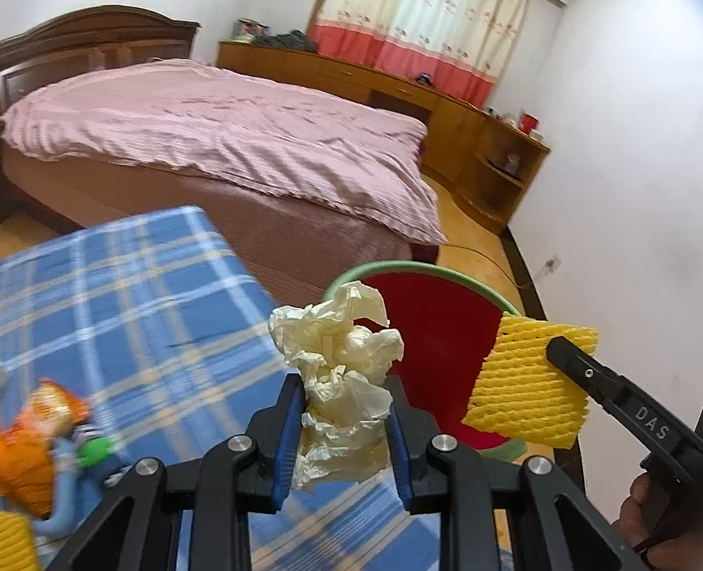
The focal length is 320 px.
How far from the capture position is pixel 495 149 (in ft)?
7.194

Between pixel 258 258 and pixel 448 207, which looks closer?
pixel 258 258

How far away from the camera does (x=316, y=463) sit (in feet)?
0.324

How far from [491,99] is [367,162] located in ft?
8.862

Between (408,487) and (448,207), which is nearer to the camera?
(408,487)

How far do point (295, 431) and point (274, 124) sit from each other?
1.114 meters

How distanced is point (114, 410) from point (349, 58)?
3250 millimetres

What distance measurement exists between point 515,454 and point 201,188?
0.773 metres

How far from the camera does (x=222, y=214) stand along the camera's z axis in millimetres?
700

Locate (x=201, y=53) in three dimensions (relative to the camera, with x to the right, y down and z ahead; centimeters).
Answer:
(-144.2, -228.8, 222.3)

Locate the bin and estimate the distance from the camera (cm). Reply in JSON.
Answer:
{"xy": [434, 333], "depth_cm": 41.2}

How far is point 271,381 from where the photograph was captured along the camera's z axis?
8.96 inches

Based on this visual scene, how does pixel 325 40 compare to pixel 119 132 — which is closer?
pixel 119 132

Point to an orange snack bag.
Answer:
(26, 451)

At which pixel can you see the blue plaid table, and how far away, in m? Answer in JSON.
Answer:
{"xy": [135, 291], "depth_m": 0.247}

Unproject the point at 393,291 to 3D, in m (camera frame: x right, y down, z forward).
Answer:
(0.050, 0.007, 0.374)

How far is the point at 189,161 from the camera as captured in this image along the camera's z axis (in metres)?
0.675

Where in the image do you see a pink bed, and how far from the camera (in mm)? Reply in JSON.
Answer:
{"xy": [228, 131], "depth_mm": 770}

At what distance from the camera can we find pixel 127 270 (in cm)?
26.1

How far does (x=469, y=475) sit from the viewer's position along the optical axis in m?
0.062

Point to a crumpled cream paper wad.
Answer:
[339,369]

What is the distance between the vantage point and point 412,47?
2409 mm
